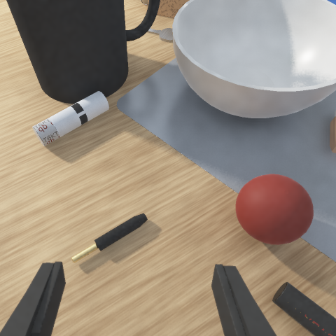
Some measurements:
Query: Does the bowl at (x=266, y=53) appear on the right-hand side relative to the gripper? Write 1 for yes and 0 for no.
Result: 1
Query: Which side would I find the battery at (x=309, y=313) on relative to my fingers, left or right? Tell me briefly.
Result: Measured against the claw, the battery at (x=309, y=313) lies right.
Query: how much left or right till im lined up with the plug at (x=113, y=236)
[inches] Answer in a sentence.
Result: With respect to the gripper tips, the lateral displacement of the plug at (x=113, y=236) is 0.6 inches left.
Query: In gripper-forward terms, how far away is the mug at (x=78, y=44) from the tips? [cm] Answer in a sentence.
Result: The gripper's remaining advance to be level with the mug at (x=78, y=44) is 16.7 centimeters.
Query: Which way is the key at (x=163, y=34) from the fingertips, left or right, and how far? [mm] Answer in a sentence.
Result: For the fingers to line up with the key at (x=163, y=34), the hand should shift 26 millimeters right.
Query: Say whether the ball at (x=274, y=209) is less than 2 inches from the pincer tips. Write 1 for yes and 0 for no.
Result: 0
